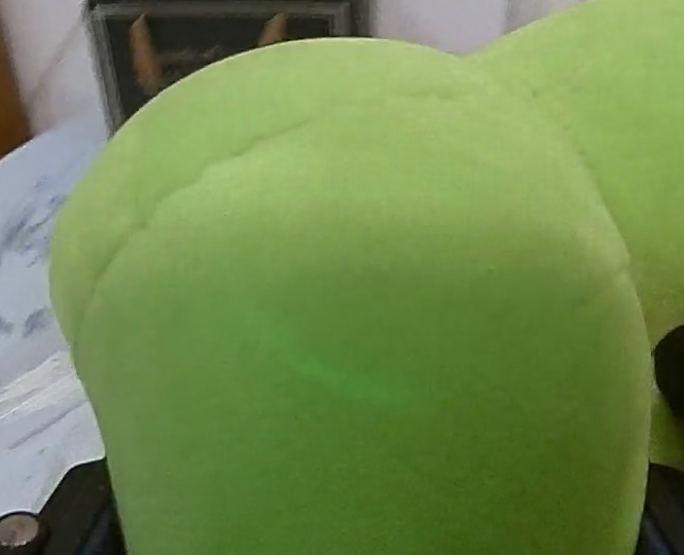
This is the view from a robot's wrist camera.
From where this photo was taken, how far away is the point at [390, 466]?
roughly 6.5 cm
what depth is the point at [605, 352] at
roughly 6.7 cm
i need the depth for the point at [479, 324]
roughly 6.4 cm
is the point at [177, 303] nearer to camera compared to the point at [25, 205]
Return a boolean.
true
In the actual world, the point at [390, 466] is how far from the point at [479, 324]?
roughly 1.8 cm
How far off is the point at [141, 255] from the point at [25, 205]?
roughly 58.7 cm
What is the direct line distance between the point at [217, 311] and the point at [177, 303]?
roughly 0.5 cm
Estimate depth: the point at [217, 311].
roughly 6.5 cm
